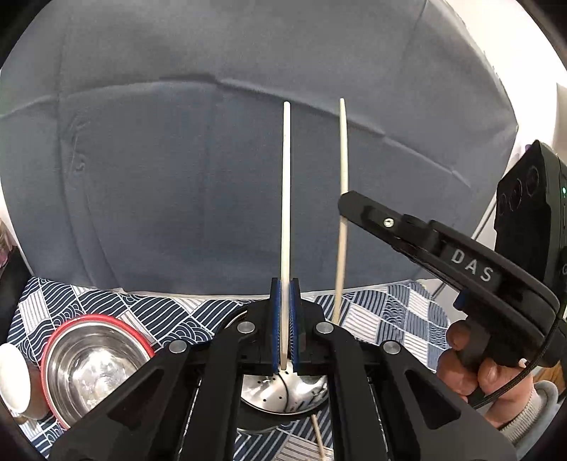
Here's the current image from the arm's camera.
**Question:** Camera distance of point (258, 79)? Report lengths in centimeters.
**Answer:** 17.2 cm

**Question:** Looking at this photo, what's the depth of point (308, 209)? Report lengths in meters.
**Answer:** 0.285 m

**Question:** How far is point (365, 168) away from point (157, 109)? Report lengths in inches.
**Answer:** 10.1 in

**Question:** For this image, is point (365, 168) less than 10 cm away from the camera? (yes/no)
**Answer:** no

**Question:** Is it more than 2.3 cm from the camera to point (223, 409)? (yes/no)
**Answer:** yes

